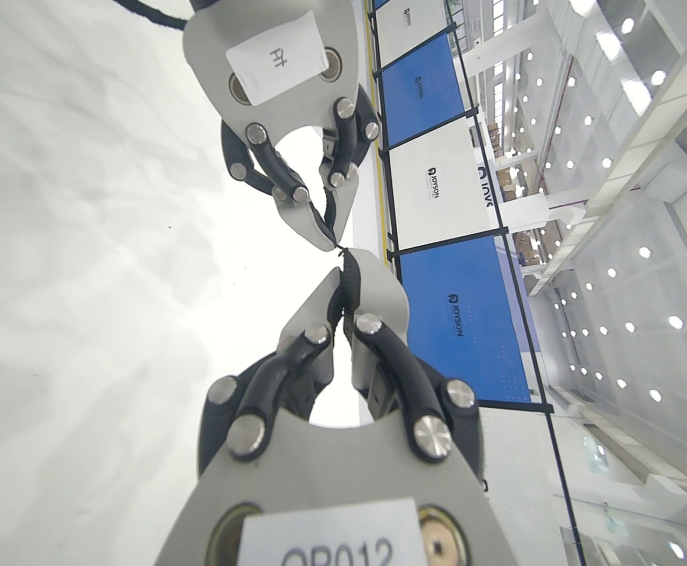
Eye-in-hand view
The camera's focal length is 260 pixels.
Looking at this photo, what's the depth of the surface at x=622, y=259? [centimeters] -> 427 cm
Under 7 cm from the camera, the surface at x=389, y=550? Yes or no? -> yes
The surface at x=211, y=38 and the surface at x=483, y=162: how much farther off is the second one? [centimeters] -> 222 cm
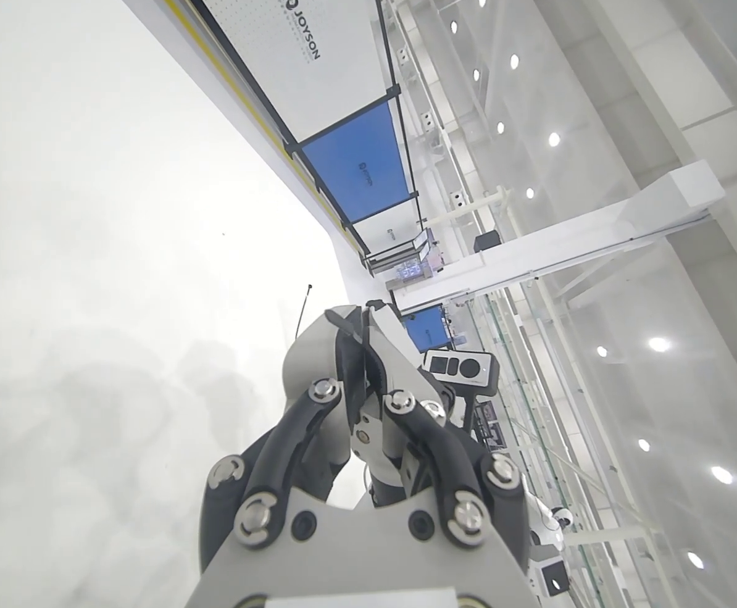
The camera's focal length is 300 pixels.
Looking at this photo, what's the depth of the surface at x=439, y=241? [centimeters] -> 511 cm
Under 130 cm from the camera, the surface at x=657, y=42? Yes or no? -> no
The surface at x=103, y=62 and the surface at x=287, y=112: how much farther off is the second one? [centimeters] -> 180 cm
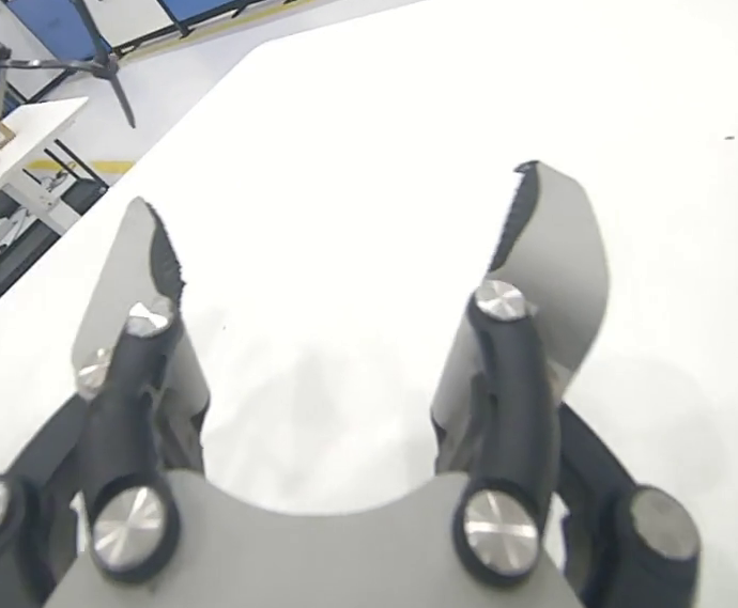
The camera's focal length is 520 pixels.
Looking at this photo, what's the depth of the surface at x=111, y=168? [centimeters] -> 235 cm
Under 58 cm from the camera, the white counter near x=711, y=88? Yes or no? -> yes
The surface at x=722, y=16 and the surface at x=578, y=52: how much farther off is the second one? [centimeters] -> 4 cm
